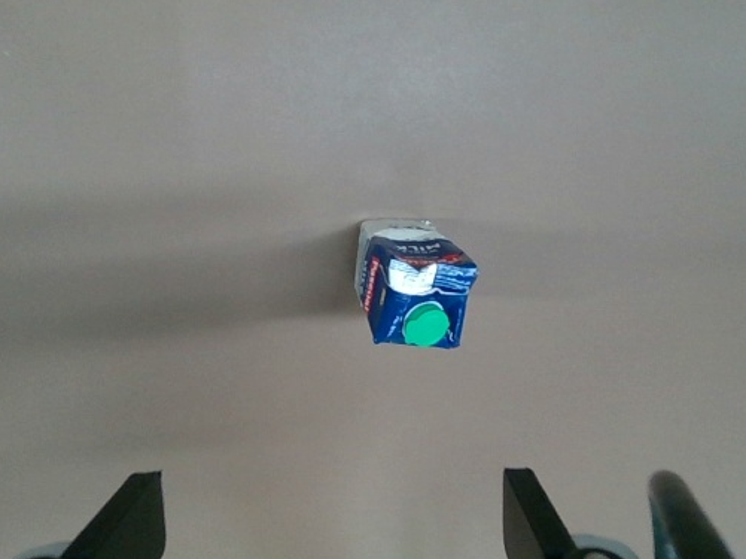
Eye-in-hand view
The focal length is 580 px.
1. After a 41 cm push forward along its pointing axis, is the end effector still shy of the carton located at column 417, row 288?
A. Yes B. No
B
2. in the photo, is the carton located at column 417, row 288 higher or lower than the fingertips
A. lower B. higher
B
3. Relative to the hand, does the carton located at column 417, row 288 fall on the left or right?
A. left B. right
B
